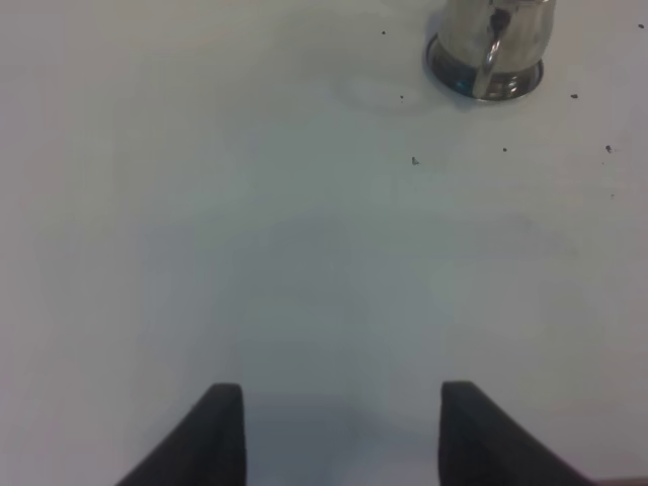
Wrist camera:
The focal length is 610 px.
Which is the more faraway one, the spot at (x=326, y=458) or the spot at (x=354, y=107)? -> the spot at (x=354, y=107)
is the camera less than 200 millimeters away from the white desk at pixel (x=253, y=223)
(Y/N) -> N
